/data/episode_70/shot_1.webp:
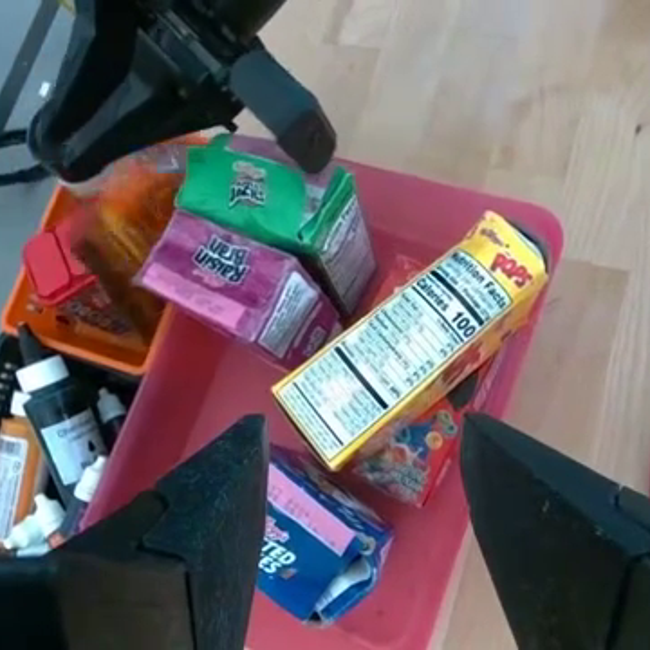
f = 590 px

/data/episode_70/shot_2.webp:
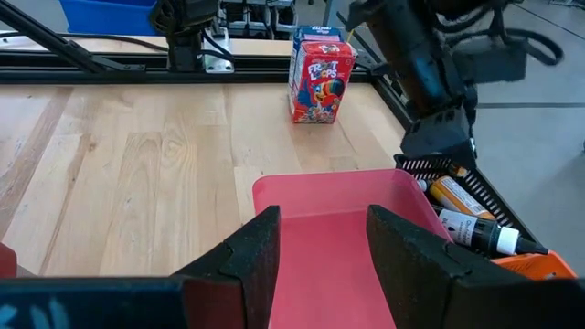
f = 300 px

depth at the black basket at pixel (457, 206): 35.8 cm.
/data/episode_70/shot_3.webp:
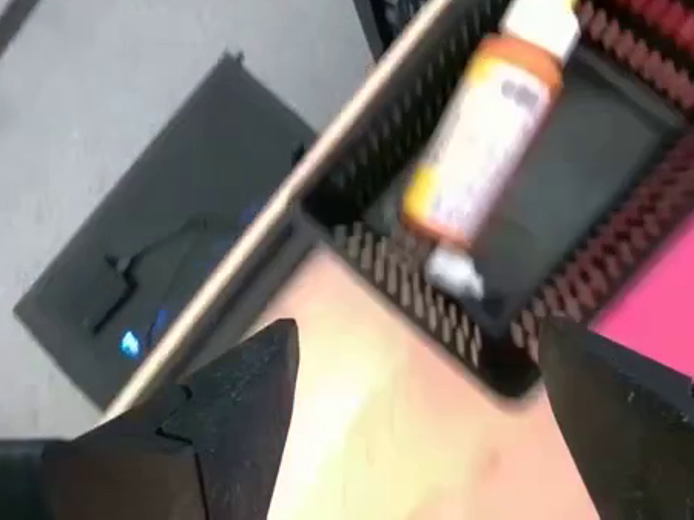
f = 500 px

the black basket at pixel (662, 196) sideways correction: Right 9.8 cm.
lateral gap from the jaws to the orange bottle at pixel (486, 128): Right 3.3 cm.
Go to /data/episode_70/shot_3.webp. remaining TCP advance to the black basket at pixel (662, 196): 8.3 cm.
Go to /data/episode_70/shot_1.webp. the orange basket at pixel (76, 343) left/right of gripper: Left.
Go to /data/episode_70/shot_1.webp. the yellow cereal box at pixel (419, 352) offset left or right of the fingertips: Right 3.5 cm.
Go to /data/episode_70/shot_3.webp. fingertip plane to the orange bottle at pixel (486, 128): 9.5 cm.
